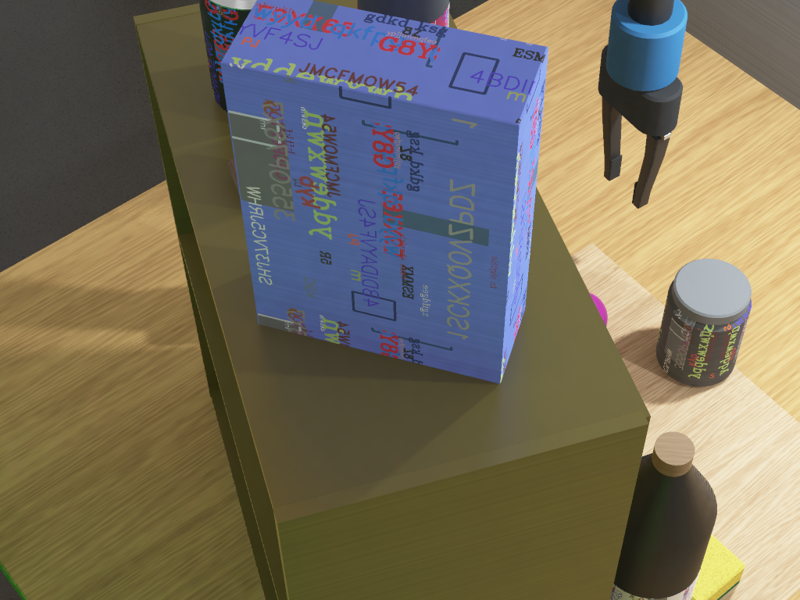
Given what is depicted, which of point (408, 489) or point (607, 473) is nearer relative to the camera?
point (408, 489)

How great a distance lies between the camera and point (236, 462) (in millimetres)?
1415

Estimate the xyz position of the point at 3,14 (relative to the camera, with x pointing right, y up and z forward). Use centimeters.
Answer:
(-79.4, 57.2, 286.0)

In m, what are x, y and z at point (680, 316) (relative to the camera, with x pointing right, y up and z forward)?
(0.277, -0.016, 1.408)

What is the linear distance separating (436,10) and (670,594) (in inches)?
20.78

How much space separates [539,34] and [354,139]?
3.690 feet

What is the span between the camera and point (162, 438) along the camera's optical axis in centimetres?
144.6

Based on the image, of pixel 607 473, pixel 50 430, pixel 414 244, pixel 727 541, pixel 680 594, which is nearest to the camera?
pixel 414 244

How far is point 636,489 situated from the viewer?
3.587ft

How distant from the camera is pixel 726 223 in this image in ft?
5.32

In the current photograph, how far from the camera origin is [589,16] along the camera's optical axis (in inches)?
72.68

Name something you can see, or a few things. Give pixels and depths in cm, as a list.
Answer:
- box [387,180]: 76.5 cm

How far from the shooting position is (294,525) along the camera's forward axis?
0.82 metres

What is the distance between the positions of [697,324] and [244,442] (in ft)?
1.64

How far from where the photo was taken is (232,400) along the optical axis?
1.17 metres

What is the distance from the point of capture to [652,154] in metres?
1.40

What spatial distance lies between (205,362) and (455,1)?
1613 mm

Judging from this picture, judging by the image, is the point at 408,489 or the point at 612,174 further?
the point at 612,174
